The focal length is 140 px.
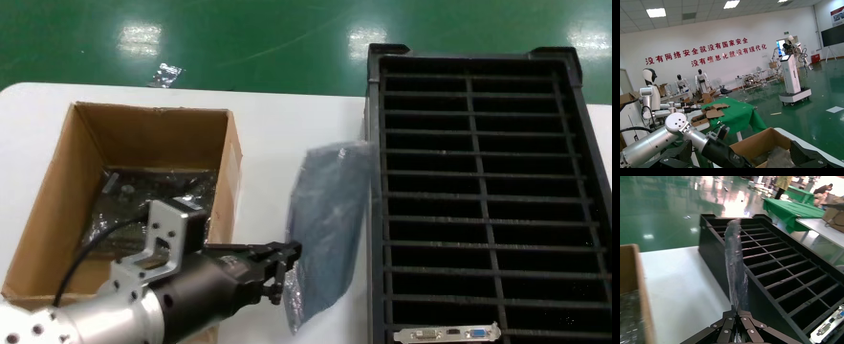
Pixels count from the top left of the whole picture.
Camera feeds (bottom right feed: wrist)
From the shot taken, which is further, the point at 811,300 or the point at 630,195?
the point at 630,195

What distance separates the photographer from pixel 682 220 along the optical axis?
257.7cm

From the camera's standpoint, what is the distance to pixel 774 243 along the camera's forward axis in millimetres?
564

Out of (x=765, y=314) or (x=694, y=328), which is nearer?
(x=765, y=314)

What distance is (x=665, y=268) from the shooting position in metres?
0.47

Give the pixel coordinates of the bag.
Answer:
(736, 266)

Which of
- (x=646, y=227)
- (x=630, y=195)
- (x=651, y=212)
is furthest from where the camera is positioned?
(x=630, y=195)

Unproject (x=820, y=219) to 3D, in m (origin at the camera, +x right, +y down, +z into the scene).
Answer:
(1.071, -0.478, 1.637)

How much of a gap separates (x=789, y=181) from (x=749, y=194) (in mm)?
1555

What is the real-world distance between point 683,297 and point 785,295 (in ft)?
0.92

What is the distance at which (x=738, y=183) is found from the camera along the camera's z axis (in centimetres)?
592.4

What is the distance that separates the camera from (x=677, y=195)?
3.46 m

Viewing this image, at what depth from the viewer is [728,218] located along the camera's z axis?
0.55 meters

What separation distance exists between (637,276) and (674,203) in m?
3.21

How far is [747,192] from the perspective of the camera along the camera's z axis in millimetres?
4994

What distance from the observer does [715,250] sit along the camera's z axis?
1.437 ft

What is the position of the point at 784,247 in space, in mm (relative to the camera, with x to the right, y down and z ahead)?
(213, -49, 551)

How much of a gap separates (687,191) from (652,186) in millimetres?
870
